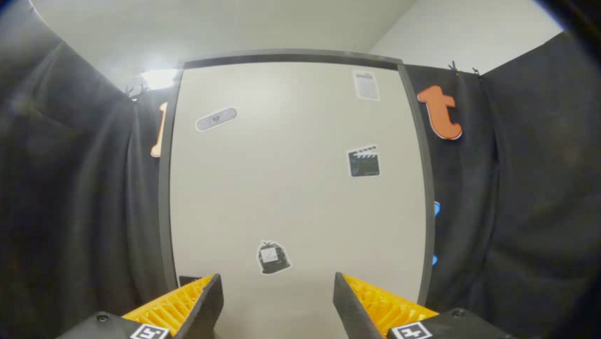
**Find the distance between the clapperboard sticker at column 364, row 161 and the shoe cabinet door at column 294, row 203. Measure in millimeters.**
102 millimetres

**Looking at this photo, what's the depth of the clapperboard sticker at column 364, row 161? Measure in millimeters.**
273 millimetres

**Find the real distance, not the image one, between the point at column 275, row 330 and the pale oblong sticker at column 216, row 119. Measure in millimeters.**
317 millimetres

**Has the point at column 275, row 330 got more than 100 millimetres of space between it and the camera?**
Yes

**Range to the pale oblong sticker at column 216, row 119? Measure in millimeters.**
272 millimetres

